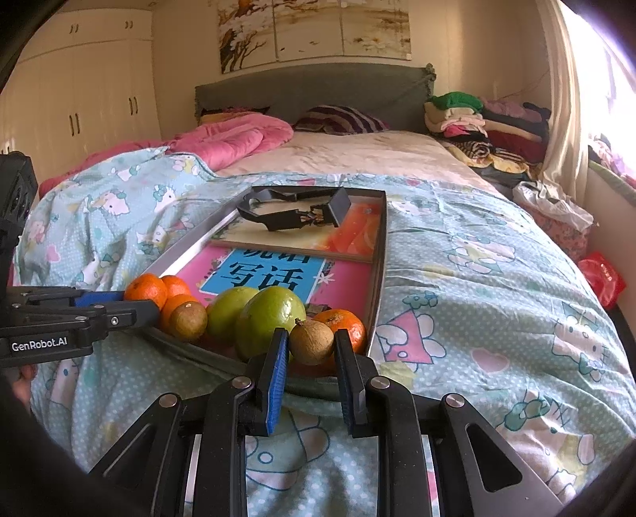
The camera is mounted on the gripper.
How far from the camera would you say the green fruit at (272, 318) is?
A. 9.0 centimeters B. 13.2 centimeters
B. 13.2 centimeters

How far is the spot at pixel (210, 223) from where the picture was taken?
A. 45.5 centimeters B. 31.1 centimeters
B. 31.1 centimeters

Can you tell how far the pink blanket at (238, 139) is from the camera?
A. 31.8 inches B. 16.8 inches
A. 31.8 inches

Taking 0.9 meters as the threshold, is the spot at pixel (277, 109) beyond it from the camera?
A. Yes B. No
A. Yes

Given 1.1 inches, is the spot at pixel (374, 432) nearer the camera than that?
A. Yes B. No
B. No

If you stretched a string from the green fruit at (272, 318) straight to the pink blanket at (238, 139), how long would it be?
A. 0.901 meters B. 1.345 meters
A. 0.901 meters

